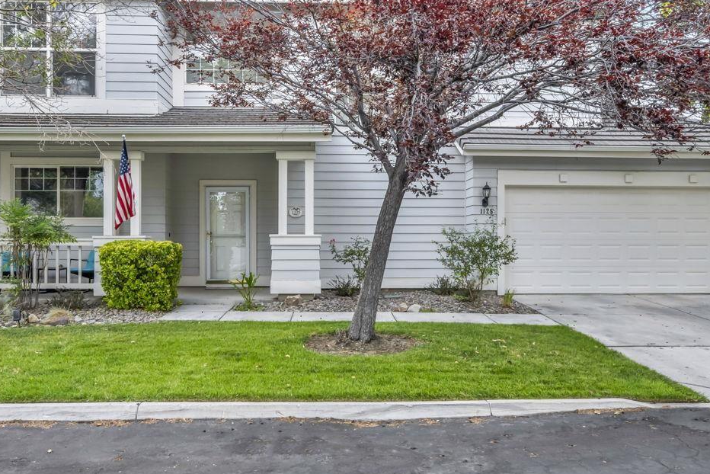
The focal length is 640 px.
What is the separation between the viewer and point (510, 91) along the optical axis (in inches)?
269

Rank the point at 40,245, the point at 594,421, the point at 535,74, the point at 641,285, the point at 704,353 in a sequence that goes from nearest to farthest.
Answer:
the point at 594,421, the point at 535,74, the point at 704,353, the point at 40,245, the point at 641,285

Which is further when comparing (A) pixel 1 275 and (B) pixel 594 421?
(A) pixel 1 275

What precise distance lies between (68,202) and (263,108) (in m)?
4.33

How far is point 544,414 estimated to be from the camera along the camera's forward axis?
17.3 feet

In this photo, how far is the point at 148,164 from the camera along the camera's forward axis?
1229 centimetres

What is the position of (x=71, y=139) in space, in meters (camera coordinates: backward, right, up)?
(-10.66, -4.83, 1.65)

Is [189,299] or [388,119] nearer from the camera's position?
[388,119]

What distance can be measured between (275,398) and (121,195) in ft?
20.7

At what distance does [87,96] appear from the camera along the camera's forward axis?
12.3 meters

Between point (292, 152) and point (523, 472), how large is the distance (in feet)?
26.8

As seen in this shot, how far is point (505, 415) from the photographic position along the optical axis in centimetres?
523

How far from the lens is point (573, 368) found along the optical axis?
21.4 ft

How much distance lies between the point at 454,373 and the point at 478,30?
323 centimetres

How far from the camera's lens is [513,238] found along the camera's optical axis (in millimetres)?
12338

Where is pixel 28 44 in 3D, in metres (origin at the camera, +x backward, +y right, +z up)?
(-10.66, -5.54, 3.24)

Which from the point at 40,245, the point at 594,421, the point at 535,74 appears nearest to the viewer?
the point at 594,421

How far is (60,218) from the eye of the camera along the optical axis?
11.2 m

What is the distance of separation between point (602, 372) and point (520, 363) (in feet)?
2.57

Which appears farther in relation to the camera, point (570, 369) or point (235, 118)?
point (235, 118)

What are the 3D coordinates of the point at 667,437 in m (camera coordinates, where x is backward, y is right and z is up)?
(-4.81, 2.32, -1.51)

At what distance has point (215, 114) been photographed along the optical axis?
1220 centimetres

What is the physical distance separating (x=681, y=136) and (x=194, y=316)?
6641 mm
